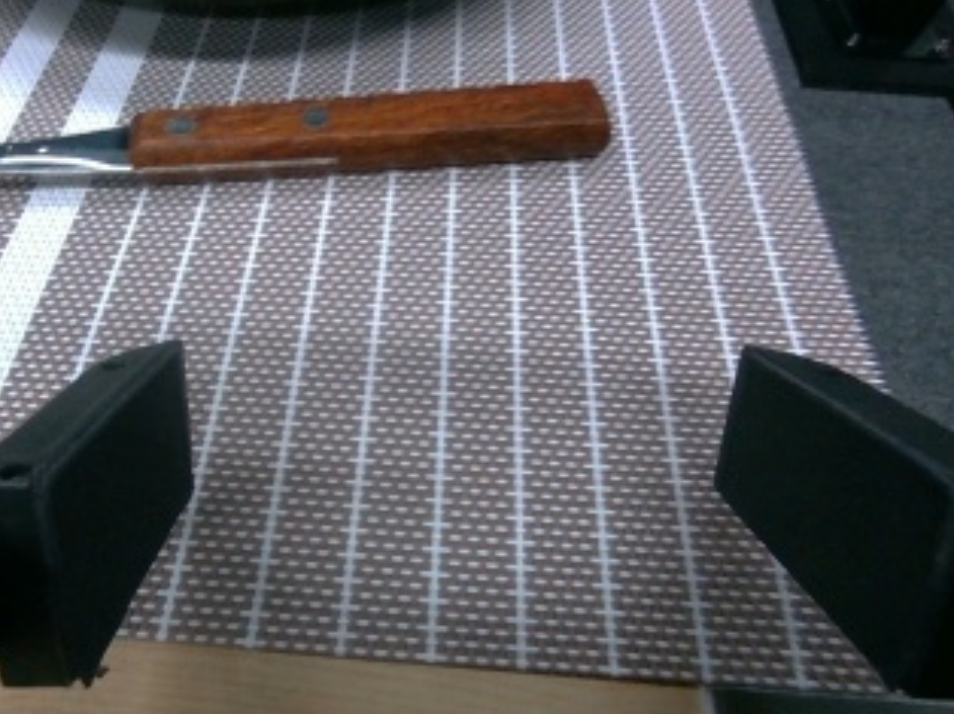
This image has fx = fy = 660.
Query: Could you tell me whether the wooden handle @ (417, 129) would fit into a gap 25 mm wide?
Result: yes
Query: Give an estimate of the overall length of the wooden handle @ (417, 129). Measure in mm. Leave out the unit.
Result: 100
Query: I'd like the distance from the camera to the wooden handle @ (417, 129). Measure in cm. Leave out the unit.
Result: 13.7
